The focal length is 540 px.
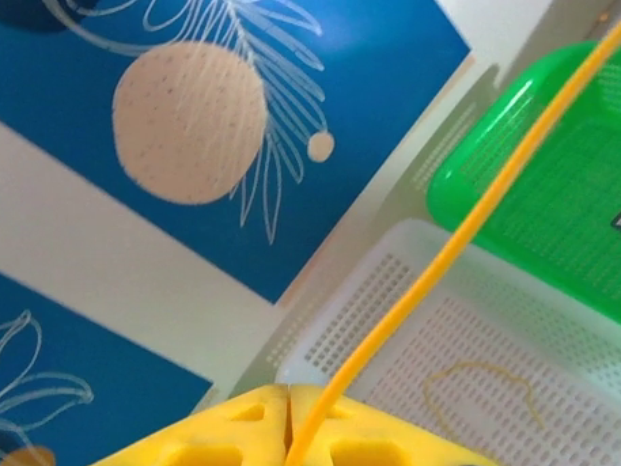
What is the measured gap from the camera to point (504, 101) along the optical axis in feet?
2.124

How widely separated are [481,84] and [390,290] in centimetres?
30.4

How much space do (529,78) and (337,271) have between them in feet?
1.090

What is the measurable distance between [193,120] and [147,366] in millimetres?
294

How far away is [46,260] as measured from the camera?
532 mm

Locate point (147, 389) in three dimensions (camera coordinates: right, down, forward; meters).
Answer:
(-0.196, 0.187, 0.637)

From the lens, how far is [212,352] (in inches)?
26.08

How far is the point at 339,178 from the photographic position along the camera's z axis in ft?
2.179

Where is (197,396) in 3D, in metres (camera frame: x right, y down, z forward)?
(-0.143, 0.205, 0.674)

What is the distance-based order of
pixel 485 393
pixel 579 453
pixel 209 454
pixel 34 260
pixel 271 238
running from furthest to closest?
pixel 271 238 > pixel 485 393 > pixel 34 260 > pixel 579 453 > pixel 209 454

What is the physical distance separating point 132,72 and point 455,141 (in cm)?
43.3

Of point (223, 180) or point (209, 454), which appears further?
point (223, 180)

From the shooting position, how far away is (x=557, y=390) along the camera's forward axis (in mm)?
521

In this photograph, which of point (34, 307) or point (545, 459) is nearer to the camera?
point (545, 459)

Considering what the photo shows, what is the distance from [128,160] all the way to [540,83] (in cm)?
48.3

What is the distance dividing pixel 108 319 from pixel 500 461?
0.426 meters

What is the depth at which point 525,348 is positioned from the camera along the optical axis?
56.3cm

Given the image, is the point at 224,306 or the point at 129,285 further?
the point at 224,306

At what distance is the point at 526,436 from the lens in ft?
1.696

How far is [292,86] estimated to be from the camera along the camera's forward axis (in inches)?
23.40

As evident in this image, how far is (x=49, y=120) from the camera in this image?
491mm

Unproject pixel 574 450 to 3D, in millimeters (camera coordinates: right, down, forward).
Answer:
(231, 190, 485)

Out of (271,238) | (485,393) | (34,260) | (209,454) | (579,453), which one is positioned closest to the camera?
(209,454)
